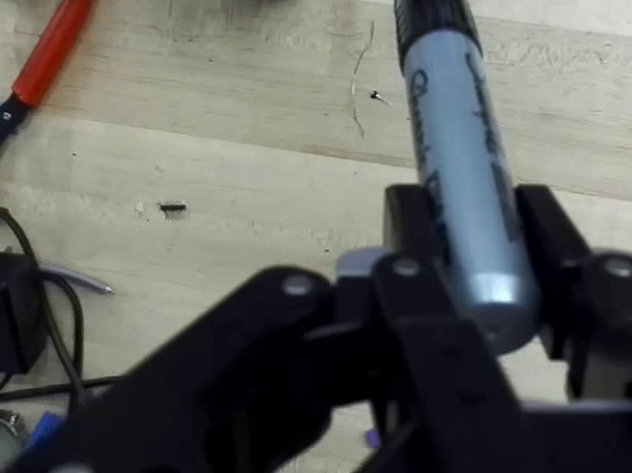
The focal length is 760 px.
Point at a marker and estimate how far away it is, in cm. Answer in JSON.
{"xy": [456, 130], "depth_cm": 17.5}
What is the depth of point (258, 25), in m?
0.446
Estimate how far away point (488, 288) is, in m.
0.143
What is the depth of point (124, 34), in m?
0.454
